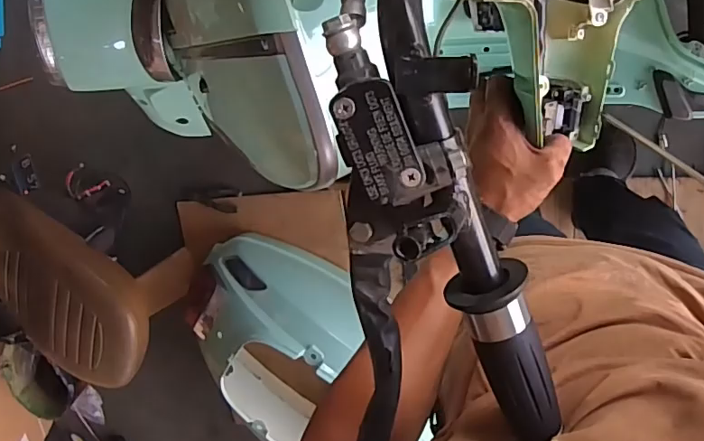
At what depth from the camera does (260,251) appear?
1.379 m

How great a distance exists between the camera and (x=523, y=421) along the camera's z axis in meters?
0.297

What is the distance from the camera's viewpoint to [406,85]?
244 mm

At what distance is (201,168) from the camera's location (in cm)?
147.9

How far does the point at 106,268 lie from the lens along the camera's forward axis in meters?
1.086

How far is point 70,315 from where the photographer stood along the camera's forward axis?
3.570ft

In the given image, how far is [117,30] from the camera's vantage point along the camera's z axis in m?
0.517

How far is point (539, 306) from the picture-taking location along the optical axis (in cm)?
43.0

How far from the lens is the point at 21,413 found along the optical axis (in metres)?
1.625
